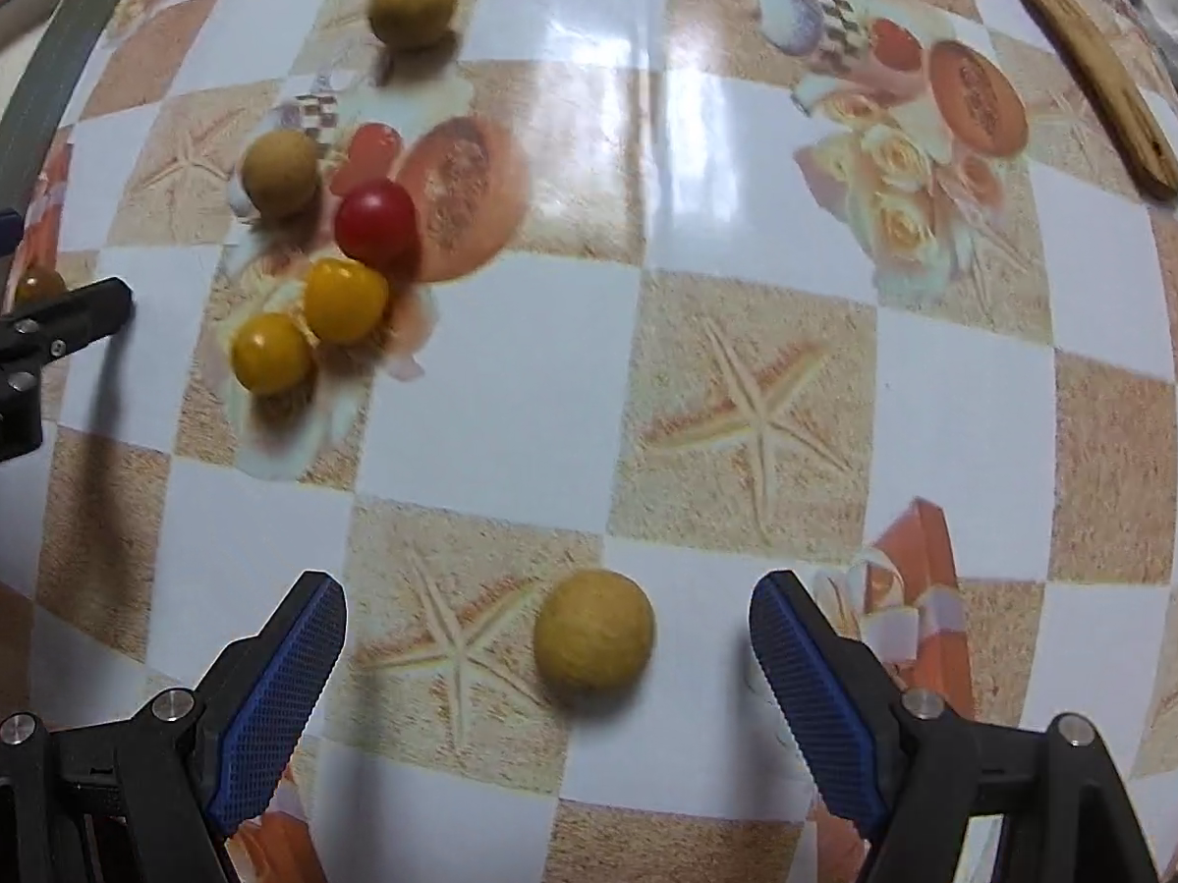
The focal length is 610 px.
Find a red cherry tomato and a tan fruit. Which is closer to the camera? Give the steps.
Red cherry tomato: pixel (376, 218), depth: about 13.9 cm
Tan fruit: pixel (595, 617), depth: about 11.7 cm
Compare the depths: 11.7 < 13.9
Answer: tan fruit
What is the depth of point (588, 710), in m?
0.131
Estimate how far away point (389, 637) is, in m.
0.140
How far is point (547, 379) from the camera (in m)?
0.146
